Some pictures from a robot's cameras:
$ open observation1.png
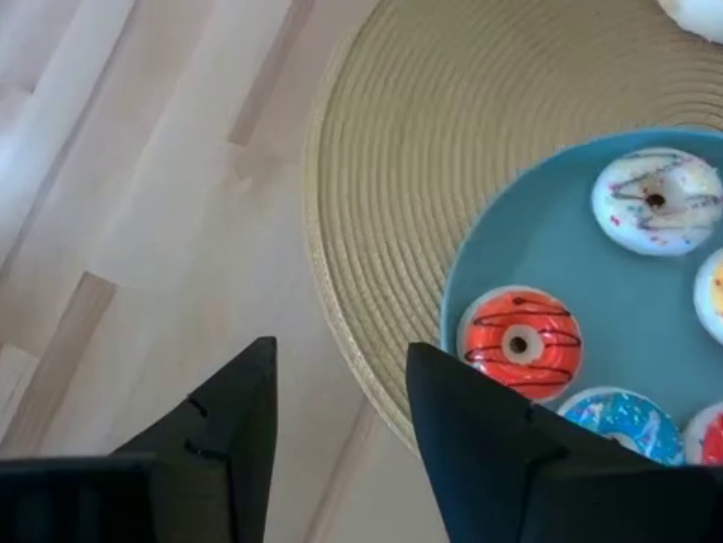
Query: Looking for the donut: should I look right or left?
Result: Right
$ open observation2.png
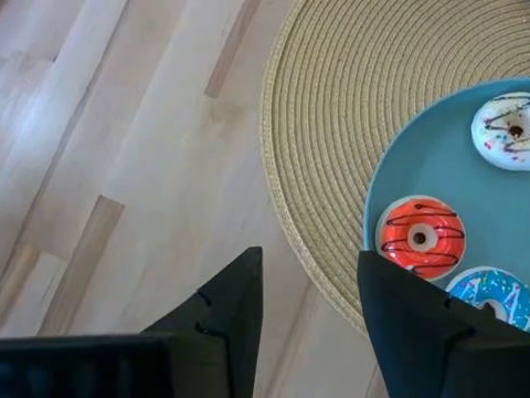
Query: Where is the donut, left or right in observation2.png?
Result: Right
